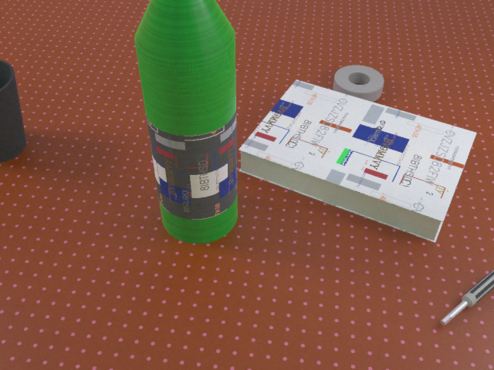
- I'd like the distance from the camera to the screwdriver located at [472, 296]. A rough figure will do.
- approx. 57 cm
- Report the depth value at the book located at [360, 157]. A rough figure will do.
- approx. 68 cm
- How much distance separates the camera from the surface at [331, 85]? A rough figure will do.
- approx. 85 cm
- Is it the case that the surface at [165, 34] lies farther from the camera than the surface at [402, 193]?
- no
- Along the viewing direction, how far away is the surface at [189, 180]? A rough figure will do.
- approx. 56 cm
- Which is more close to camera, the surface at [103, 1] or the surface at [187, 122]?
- the surface at [187, 122]
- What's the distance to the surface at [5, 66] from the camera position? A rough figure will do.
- approx. 70 cm
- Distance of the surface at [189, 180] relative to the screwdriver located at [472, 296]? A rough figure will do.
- approx. 30 cm
